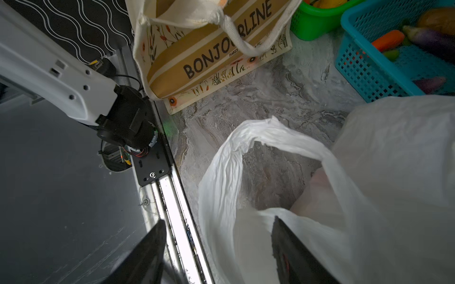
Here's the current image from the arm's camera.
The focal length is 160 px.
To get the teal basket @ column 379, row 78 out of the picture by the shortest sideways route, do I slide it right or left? right
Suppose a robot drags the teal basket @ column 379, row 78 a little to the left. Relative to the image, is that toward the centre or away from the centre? toward the centre
